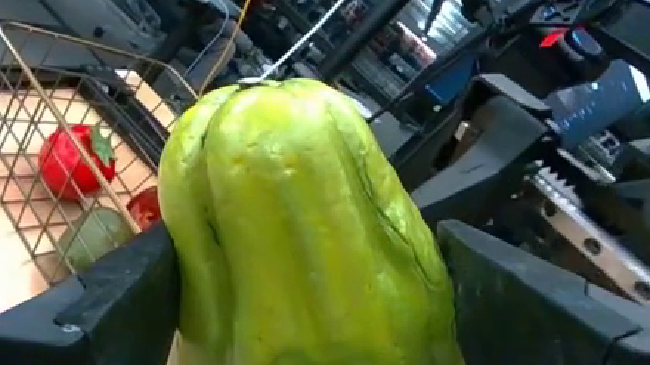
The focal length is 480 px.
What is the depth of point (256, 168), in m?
0.085
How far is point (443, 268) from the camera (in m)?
0.092
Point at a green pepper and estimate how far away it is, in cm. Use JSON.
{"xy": [302, 234], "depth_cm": 8.5}
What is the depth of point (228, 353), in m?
0.091
